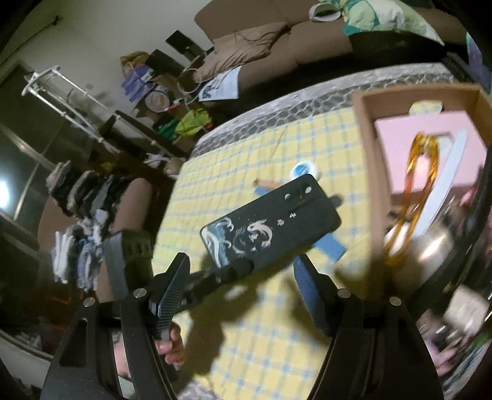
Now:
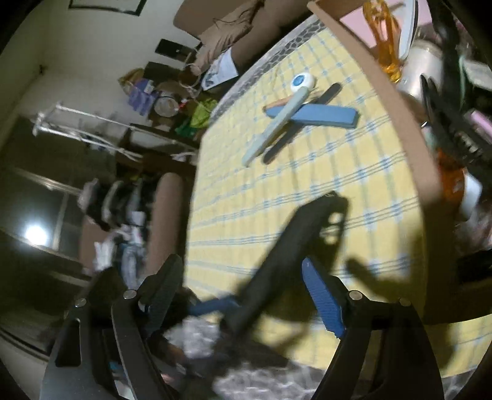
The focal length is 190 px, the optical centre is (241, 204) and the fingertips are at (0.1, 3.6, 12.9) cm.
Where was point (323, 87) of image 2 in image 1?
[324, 190]
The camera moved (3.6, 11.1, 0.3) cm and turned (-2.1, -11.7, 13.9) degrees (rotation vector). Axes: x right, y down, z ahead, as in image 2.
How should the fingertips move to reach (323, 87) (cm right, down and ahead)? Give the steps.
In image 1: (324, 190)
Lens distortion: too large to triangulate
Depth ≈ 22.1 cm
Right of the camera ≈ 12.1 cm
Down from the camera ≈ -17.2 cm
From the fingertips = (right, down, depth) − fingertips = (12.1, -17.2, 22.1) − (0.1, 3.6, 12.9) = (12.0, -20.8, 9.2) cm
Between the fingers? no
